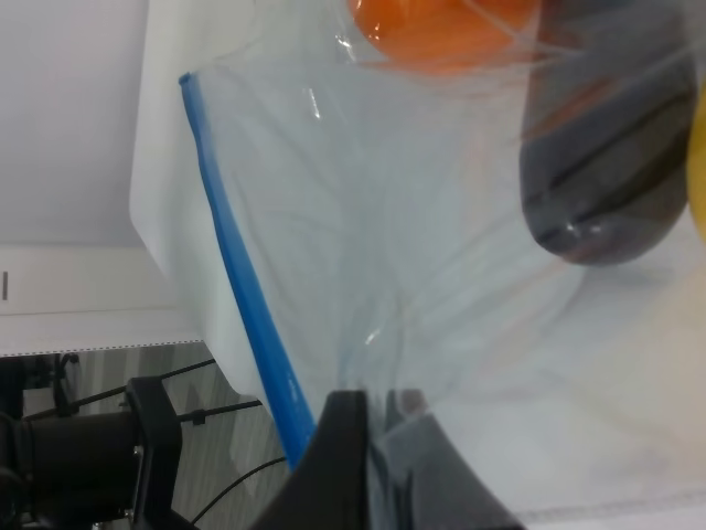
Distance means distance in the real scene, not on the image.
The distance of point (128, 327) from point (150, 209) is about 92.1 centimeters.
Measured from the camera, the farther of point (695, 297) and point (150, 209) is point (150, 209).
The scene depth at point (150, 313) is 166.5 centimeters.
The range from the camera to point (46, 162) is 91.9 centimeters.
The estimated depth of point (136, 150) from the camera is 87.6 centimeters.
As the crow flies, point (46, 162) to point (25, 297) is 71.2 centimeters.
Point (128, 327) is at a depth of 166.1 centimeters.
The scene depth at point (25, 297) is 151.9 centimeters.
